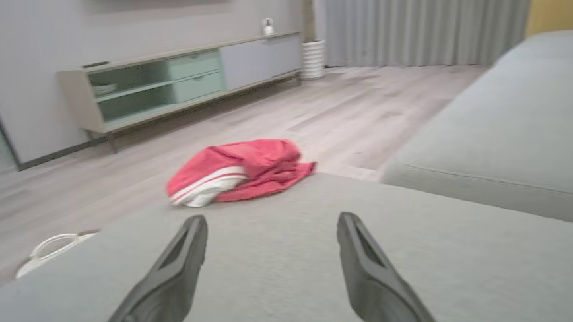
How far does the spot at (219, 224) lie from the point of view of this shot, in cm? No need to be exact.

Somewhere near 39 centimeters.

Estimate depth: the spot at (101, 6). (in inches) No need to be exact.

Depth: 83 inches.

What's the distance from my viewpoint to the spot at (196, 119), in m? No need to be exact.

Close to 2.55 meters.

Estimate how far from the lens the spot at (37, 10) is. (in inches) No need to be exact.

Roughly 73 inches from the viewpoint.

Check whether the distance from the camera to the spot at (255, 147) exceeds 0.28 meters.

Yes.

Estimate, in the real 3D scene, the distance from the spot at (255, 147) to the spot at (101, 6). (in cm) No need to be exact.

Straight line: 222 centimeters.

